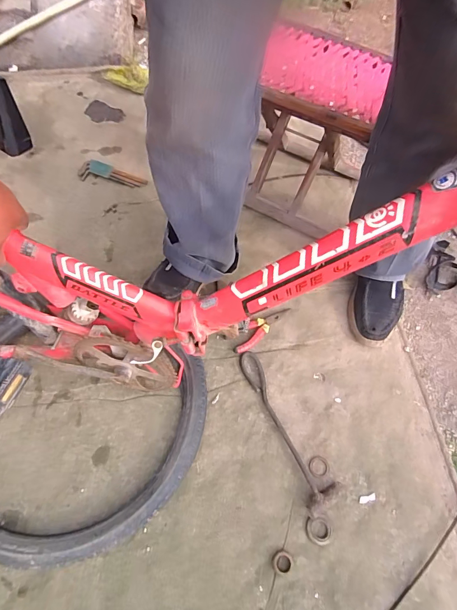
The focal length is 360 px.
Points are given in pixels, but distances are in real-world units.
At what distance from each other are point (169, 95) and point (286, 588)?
68.3 centimetres

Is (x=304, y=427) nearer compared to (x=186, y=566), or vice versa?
(x=186, y=566)

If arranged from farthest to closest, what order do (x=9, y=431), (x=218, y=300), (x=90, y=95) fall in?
1. (x=90, y=95)
2. (x=9, y=431)
3. (x=218, y=300)

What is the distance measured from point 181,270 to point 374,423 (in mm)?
454

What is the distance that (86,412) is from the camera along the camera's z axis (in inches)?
26.24

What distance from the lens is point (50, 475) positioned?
2.015 ft

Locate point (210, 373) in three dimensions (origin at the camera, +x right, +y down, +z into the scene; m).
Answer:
(-0.034, 0.133, 0.710)

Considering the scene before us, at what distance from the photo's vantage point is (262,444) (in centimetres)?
64.7

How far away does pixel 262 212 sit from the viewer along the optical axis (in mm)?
881

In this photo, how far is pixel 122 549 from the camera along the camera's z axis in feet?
1.878

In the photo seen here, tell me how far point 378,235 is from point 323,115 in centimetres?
35.7

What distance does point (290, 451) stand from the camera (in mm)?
640

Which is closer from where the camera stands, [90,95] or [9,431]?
[9,431]

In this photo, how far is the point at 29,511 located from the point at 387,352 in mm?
704

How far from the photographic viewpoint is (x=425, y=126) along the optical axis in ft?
1.488

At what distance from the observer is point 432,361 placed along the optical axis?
742 mm

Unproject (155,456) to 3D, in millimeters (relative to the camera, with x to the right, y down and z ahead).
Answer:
(-126, 264, 633)

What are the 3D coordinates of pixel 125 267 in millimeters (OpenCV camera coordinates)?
(-228, -83, 807)

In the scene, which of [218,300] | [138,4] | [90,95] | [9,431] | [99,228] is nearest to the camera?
[218,300]

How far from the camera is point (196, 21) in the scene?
0.332 meters

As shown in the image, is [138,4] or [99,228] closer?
[99,228]

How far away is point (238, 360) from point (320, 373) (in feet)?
0.536

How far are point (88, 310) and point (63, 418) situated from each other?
0.242 metres
